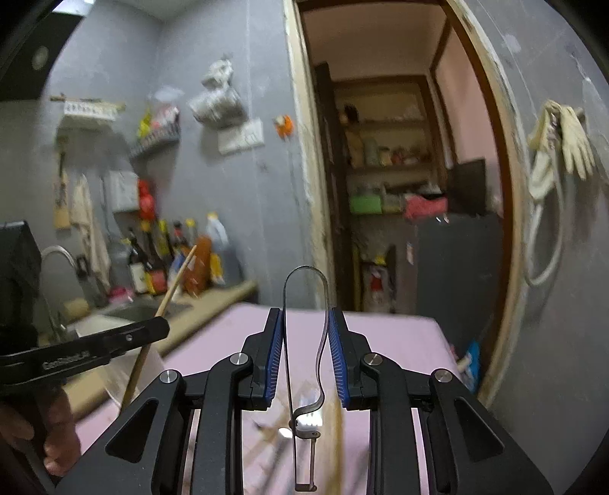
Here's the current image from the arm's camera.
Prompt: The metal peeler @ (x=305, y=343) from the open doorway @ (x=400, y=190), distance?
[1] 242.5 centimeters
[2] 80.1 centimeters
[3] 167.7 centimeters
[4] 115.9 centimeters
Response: [3] 167.7 centimeters

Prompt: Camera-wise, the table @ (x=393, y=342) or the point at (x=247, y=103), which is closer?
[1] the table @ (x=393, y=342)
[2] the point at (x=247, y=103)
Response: [1] the table @ (x=393, y=342)

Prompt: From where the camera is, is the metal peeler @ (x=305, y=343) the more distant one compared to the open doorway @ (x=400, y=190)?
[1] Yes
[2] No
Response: [2] No

